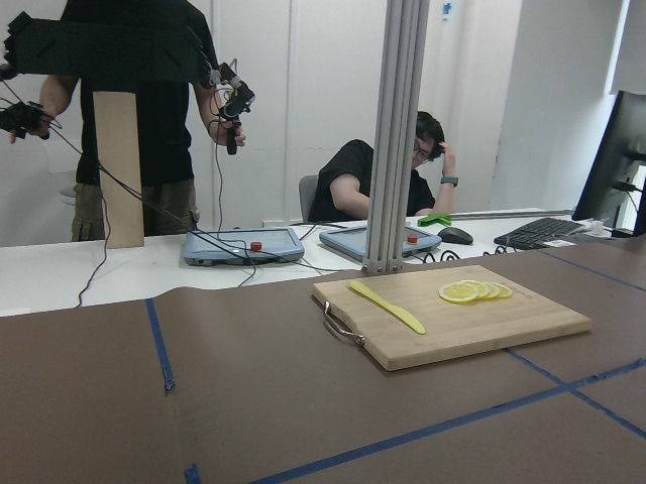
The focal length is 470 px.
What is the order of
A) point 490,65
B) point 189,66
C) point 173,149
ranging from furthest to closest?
point 490,65 > point 173,149 > point 189,66

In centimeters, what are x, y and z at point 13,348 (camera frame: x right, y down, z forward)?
(-36.5, 12.2, 55.0)

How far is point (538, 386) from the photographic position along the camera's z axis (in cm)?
51.9

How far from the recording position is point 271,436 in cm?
42.8

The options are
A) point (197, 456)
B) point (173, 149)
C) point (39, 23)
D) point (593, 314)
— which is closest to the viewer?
point (197, 456)

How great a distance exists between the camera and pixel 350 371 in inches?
21.04

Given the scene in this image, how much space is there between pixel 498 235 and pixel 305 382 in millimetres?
1170

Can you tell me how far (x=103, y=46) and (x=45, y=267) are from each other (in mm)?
530

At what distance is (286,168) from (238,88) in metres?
1.49

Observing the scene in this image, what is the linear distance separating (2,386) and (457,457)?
0.46m

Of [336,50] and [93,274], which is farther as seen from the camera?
[336,50]

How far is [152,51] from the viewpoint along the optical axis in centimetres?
113.7

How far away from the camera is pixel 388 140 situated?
76.1 cm

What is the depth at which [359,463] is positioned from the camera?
399 mm

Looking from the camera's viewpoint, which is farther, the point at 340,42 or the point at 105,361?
the point at 340,42

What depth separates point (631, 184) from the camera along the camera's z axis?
1322 mm

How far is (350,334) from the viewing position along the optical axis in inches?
23.33

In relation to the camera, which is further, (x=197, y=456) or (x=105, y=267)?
(x=105, y=267)

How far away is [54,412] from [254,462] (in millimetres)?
205

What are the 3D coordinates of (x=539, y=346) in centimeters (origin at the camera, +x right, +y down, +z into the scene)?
(27.9, 13.2, 60.5)

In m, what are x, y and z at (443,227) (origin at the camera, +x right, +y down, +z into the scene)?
(0.402, -0.058, 1.570)

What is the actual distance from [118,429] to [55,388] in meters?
0.10

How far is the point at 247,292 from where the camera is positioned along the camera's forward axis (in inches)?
28.95
